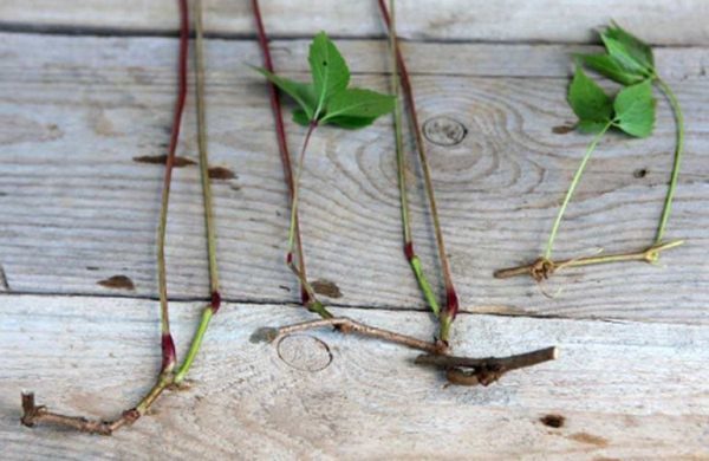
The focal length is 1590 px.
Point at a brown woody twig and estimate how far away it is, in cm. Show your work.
Location: (353, 329)
Endpoints: (257, 331), (446, 345)
Apparent span = √((446 - 257)² + (345 - 331)²) = 190 px
Real span ≈ 9.2 cm
Depth = focal length · real span / apparent span = 1590 · 9.2 / 190 = 77.0 cm
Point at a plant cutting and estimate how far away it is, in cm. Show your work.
Location: (313, 116)
Endpoints: (316, 36), (342, 331)
Apparent span = √((342 - 316)² + (331 - 36)²) = 296 px
Real span ≈ 15.2 cm
Depth = focal length · real span / apparent span = 1590 · 15.2 / 296 = 81.6 cm
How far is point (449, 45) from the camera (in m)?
0.88
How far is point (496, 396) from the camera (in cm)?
76.6
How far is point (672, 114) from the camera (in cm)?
84.4
